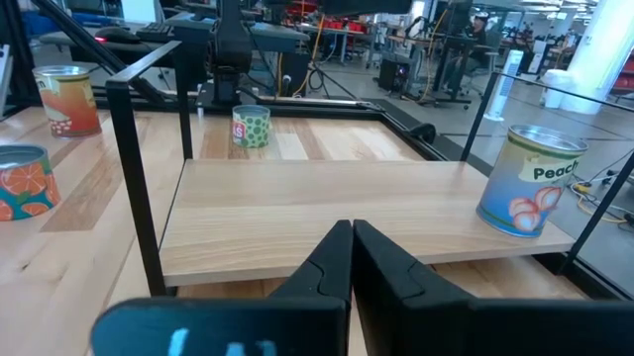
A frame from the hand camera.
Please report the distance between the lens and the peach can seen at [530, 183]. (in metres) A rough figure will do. 0.31
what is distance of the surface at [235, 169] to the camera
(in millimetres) 386
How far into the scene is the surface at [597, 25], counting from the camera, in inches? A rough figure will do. 160
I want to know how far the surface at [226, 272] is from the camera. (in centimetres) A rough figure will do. 24
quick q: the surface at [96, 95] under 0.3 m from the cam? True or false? false
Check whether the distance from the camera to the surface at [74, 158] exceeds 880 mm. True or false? false
